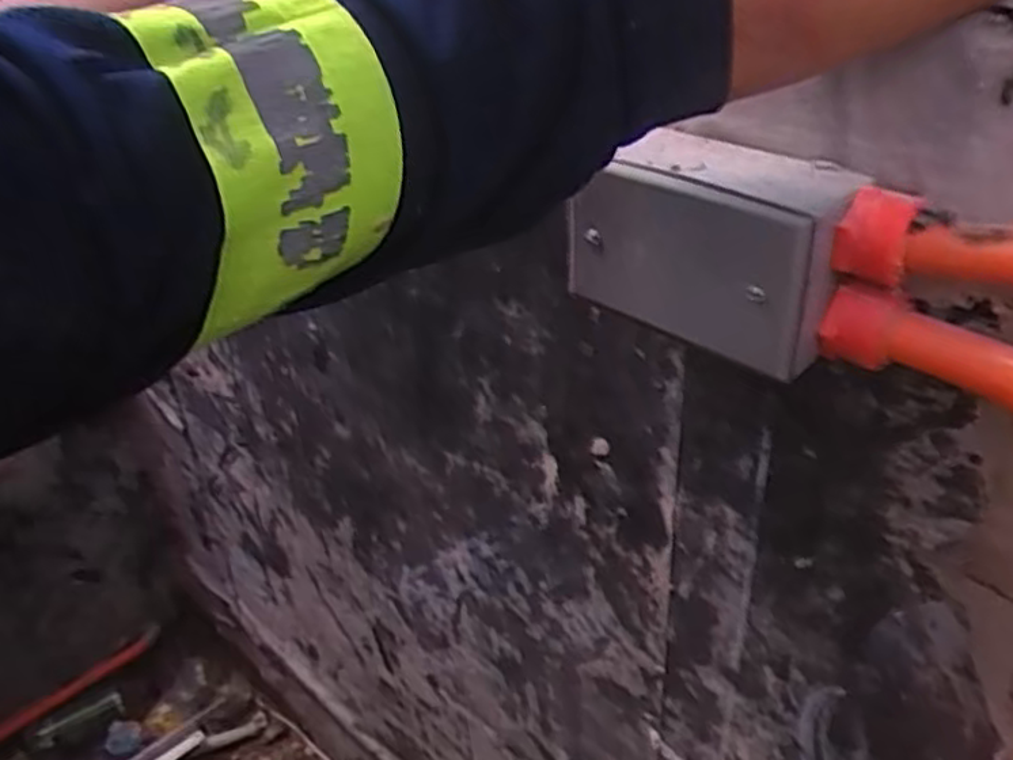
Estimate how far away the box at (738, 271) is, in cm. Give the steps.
Edges: (569, 201), (834, 283)
Physical size ≈ 11.7 cm
Size in pixels = √((834 - 569)² + (283 - 201)²) = 277 px
Focal length ≈ 870 px
Distance = focal length · physical size / size in pixels = 870 · 11.7 / 277 = 36.7 cm
